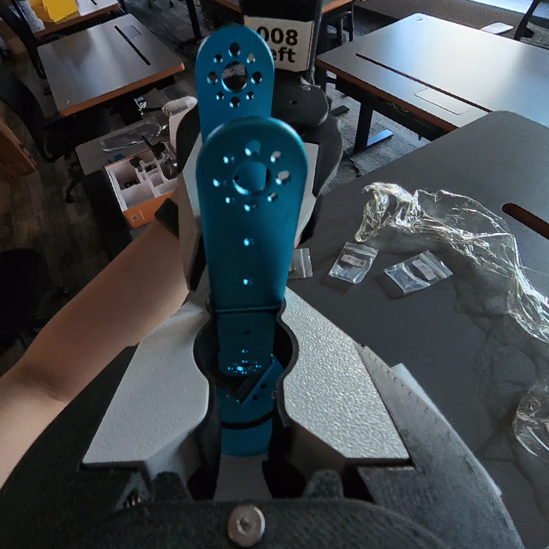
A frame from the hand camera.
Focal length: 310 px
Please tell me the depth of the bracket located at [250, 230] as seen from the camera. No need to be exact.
9 centimeters
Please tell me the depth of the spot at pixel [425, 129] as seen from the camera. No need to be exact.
156 centimeters
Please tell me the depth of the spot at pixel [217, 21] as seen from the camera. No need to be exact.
340 centimeters
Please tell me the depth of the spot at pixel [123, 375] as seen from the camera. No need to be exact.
8 centimeters
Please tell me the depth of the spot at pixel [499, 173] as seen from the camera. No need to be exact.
46 centimeters
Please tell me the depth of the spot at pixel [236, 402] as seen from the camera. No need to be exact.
17 centimeters
